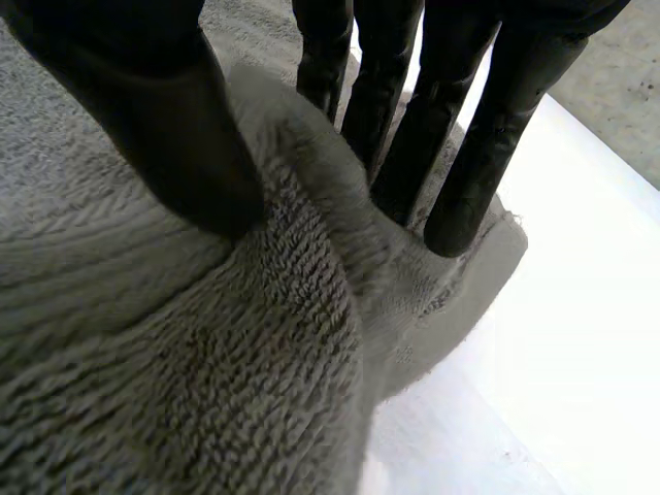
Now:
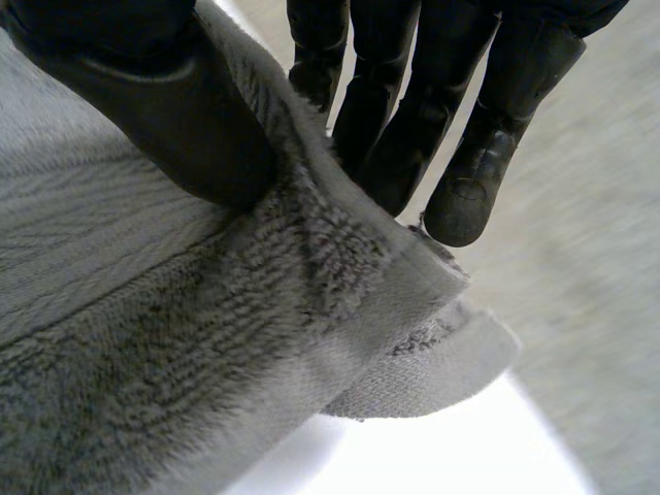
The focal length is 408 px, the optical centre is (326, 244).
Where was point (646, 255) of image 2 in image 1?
out of view
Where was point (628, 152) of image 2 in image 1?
out of view
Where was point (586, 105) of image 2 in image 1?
out of view
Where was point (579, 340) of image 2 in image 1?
out of view
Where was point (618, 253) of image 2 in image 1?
out of view
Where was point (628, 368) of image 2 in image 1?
out of view
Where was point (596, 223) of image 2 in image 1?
out of view
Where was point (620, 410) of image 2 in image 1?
out of view
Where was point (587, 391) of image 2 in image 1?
out of view
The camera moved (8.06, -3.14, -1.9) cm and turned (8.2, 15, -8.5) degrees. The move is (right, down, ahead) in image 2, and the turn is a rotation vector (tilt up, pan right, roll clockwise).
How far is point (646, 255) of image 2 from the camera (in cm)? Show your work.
In image 1: out of view, so can't triangulate
Depth by eye ≈ 52.4 cm
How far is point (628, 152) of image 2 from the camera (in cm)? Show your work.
In image 1: out of view, so can't triangulate
Depth by eye ≈ 52.2 cm
